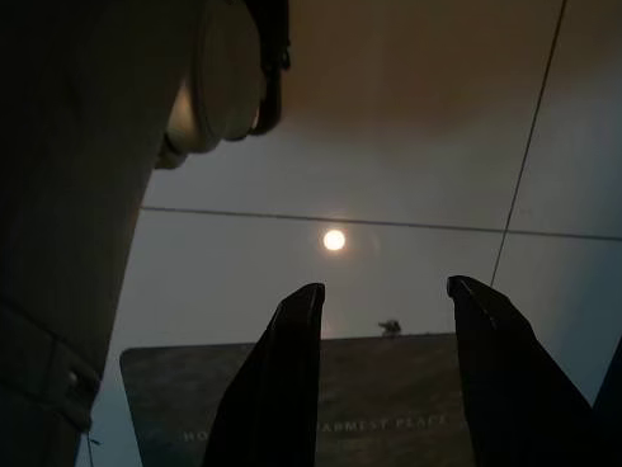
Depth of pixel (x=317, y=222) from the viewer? 668 millimeters
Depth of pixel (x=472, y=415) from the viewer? 90 millimeters
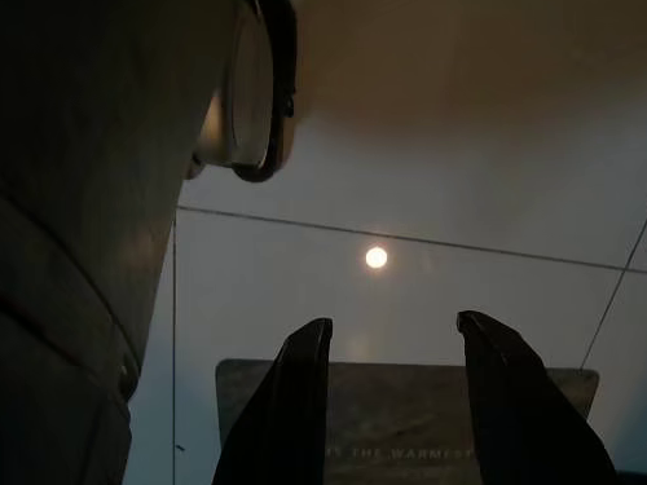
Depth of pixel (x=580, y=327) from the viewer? 704 millimeters
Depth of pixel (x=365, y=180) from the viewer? 625 millimeters
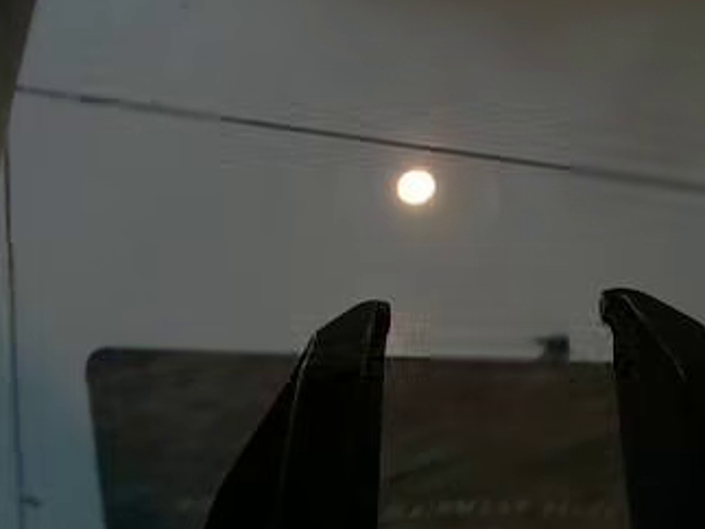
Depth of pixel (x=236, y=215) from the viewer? 691 millimeters
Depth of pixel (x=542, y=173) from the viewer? 663 millimeters
